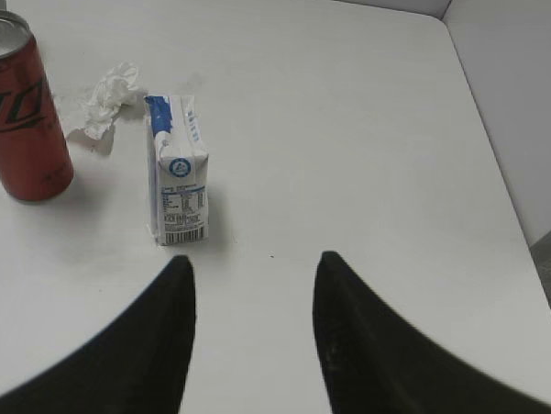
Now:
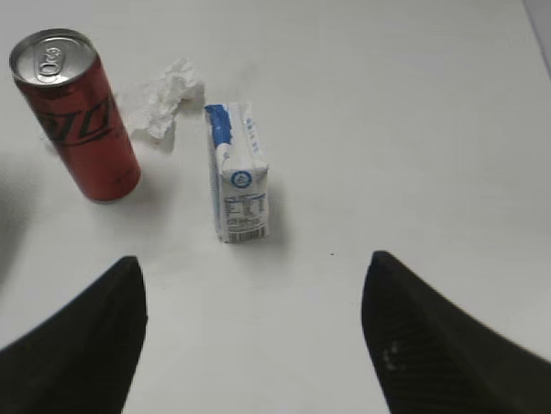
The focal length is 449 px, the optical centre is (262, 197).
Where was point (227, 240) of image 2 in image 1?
[164, 243]
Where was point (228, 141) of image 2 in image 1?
[168, 130]
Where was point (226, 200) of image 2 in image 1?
[164, 192]
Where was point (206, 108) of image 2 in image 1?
[146, 99]
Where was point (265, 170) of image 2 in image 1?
[205, 159]
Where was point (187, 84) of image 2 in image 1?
[129, 88]
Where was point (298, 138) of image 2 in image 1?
[240, 146]
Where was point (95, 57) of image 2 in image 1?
[30, 38]
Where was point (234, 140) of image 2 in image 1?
[174, 130]
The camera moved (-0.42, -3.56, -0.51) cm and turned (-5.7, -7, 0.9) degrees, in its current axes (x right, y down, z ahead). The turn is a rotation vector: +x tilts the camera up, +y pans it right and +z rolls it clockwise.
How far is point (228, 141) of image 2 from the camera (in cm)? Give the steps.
In image 1: (168, 130)
Lens distortion: small
With the camera's turn undone = (168, 130) rotated by (5.7, 7, -0.9) degrees = (221, 86)
Parallax in y = 86 - 141 = -55 px
Pixels from centre = 86 - 197 = -111 px
Depth = (focal length * move down - pixels from centre * move ahead) / parallax = (449 * (-3.56) - (-111) * (-0.51)) / (-55) = (-1598.44 - 56.61) / (-55) = -1655.05 / (-55) = 30.1 cm
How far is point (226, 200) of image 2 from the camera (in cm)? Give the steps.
In image 1: (164, 192)
Lens distortion: small
With the camera's turn undone = (164, 192) rotated by (5.7, 7, -0.9) degrees = (219, 149)
Parallax in y = 149 - 200 = -51 px
Pixels from centre = 149 - 197 = -48 px
Depth = (focal length * move down - pixels from centre * move ahead) / parallax = (449 * (-3.56) - (-48) * (-0.51)) / (-51) = (-1598.44 - 24.48) / (-51) = -1622.92 / (-51) = 31.8 cm
